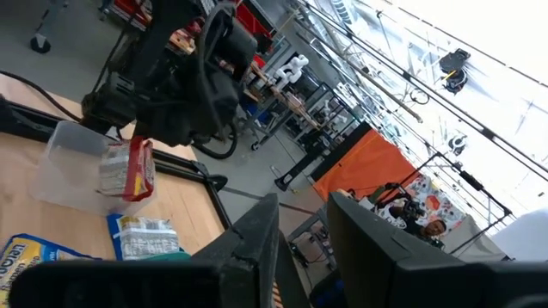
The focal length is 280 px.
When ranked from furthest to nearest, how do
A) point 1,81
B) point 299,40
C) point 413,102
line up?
point 299,40, point 413,102, point 1,81

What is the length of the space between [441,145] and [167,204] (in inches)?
187.54

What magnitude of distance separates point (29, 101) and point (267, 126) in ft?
13.041

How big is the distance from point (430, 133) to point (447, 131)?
258mm

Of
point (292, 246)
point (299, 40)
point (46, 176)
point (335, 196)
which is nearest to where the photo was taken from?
point (335, 196)

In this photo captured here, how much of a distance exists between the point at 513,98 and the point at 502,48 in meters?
0.744

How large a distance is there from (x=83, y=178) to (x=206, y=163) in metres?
2.498

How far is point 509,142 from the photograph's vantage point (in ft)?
9.598

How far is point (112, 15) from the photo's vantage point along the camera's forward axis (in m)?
3.917

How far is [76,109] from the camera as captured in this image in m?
0.684

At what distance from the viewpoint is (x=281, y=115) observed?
14.537 feet

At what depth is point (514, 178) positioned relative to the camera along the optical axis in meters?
3.680

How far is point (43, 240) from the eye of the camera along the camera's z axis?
15.67 inches

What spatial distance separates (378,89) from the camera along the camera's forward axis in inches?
201.56

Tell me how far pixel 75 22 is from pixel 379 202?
3867mm

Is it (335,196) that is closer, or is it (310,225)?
(335,196)

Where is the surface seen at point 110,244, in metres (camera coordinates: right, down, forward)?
(-0.296, 0.164, 0.499)

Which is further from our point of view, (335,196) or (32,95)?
(32,95)

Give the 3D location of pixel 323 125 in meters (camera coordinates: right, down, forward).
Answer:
(0.914, -0.536, 5.180)

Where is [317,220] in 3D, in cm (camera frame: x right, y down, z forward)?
(49.0, 74.5, 309.8)

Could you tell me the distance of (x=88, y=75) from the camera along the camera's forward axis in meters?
2.501

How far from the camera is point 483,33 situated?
11.105ft

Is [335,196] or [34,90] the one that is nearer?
[335,196]
